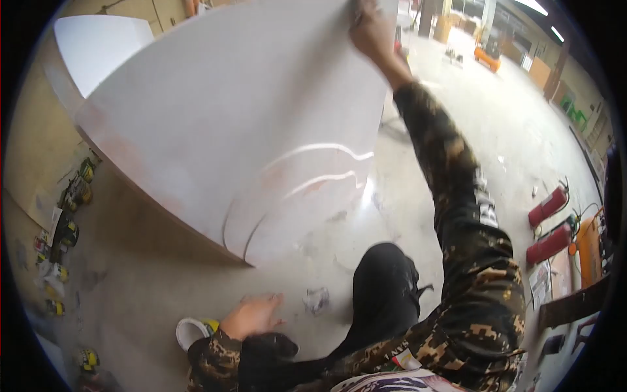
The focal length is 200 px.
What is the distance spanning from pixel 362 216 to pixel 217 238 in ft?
2.21

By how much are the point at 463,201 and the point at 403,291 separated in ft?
0.84

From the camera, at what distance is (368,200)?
996mm

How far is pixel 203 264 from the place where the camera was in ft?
2.91

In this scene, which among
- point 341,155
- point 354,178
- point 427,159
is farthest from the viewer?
point 354,178

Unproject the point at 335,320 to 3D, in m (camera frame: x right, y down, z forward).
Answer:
(0.091, 0.499, 0.689)

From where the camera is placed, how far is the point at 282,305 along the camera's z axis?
2.501ft

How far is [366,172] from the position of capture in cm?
86.6

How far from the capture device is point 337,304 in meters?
0.75

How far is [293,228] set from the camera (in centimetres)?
80.4

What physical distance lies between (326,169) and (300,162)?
130 mm

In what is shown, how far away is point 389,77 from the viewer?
0.915 feet

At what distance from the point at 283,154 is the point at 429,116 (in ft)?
1.05

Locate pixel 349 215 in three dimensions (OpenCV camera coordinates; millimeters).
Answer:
(181, 100, 966)

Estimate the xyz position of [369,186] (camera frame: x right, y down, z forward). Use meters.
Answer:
(0.304, -0.045, 1.039)

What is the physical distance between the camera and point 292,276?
0.84 meters

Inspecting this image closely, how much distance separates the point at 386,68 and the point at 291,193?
435 millimetres

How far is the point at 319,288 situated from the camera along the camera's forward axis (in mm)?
803

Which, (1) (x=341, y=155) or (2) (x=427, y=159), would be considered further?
(1) (x=341, y=155)

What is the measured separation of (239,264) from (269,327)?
1.993ft

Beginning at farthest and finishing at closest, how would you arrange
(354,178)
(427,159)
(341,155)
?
(354,178)
(341,155)
(427,159)
